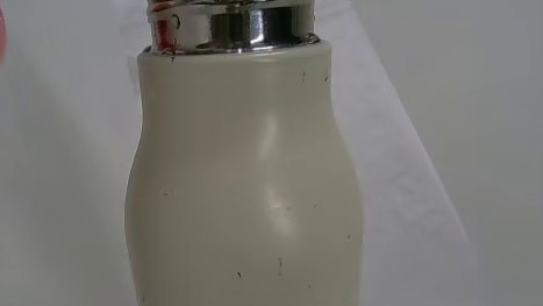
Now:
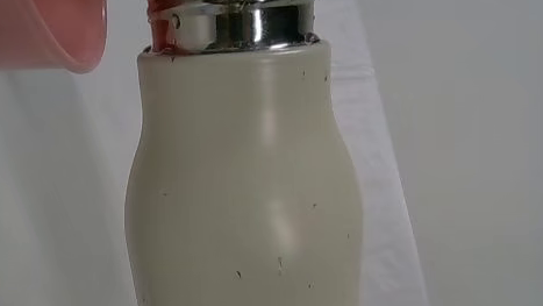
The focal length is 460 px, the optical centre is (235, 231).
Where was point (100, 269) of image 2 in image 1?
[117, 264]
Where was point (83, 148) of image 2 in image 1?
[69, 155]
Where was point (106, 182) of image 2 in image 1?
[103, 182]
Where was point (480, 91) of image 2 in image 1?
out of view
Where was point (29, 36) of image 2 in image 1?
out of view
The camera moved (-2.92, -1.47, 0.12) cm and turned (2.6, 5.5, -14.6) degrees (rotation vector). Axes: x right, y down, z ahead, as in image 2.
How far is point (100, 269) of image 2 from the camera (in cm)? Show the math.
Match in image 1: (117, 264)
Lens distortion: small
Corrected for the turn = (117, 264) rotated by (-2.6, -5.5, 14.6) degrees = (61, 249)
Parallax in x = 61 - 100 = -39 px
Pixels from centre = 61 - 235 = -174 px
Depth = (focal length × move right - pixels from centre × move ahead) / parallax = (460 × (-2.92) - (-174) × 0.12) / (-39) = (-1343.2 - (-20.88)) / (-39) = -1322.32 / (-39) = 33.9 cm
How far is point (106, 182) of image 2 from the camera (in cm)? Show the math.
Match in image 1: (103, 182)
Lens distortion: small
Corrected for the turn = (103, 182) rotated by (-2.6, -5.5, 14.6) degrees = (70, 163)
Parallax in x = 70 - 106 = -36 px
Pixels from centre = 70 - 235 = -165 px
Depth = (focal length × move right - pixels from centre × move ahead) / parallax = (460 × (-2.92) - (-165) × 0.12) / (-36) = (-1343.2 - (-19.8)) / (-36) = -1323.4 / (-36) = 36.8 cm
